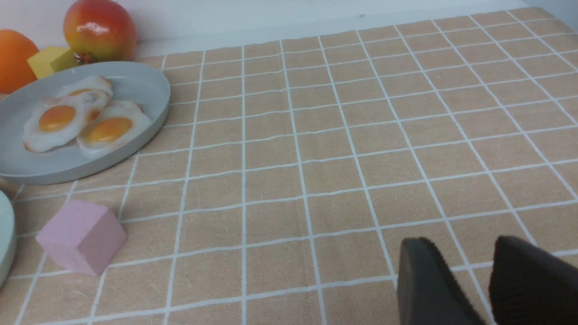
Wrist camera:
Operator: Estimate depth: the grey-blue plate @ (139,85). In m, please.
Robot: 0.451 meters.
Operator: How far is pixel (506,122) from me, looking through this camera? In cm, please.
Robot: 36.1 centimeters.
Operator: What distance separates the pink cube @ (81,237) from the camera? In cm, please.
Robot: 26.3 centimeters.
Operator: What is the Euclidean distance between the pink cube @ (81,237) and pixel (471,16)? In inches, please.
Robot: 19.6 inches.
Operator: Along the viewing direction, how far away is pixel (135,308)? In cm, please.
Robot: 26.0 centimeters.
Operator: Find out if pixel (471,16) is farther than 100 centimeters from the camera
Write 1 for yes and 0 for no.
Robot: 0
